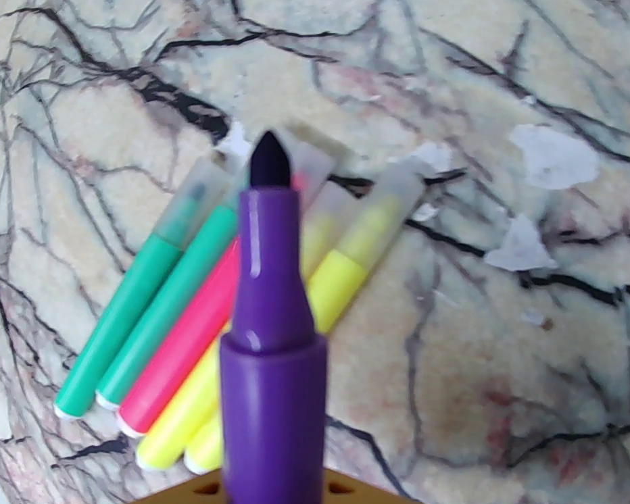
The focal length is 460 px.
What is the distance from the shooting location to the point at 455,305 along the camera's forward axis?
0.149m

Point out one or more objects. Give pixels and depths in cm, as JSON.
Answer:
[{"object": "capped pens", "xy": [177, 307], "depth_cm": 16.2}, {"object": "slim purple marker pen", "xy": [272, 315], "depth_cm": 5.2}]

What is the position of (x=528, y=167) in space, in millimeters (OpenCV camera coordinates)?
(77, -29, 148)

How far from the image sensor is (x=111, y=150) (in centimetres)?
19.6

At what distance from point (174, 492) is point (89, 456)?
0.464 feet

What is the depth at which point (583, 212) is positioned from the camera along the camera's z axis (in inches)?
5.54

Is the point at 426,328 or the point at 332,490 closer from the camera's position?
the point at 332,490

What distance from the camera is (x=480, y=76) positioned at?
0.513ft

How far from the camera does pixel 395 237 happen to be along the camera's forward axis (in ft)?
0.516

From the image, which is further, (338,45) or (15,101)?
(15,101)

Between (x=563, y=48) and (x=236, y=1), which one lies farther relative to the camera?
(x=236, y=1)

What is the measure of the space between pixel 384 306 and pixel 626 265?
0.093m

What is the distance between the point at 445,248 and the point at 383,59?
78mm

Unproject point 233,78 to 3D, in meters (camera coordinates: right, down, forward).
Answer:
(-0.034, -0.074, 0.183)

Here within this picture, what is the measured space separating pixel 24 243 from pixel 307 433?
8.50 inches

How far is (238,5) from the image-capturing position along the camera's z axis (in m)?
0.189

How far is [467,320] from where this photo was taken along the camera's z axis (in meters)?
0.147

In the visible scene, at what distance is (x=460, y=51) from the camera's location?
0.523 feet
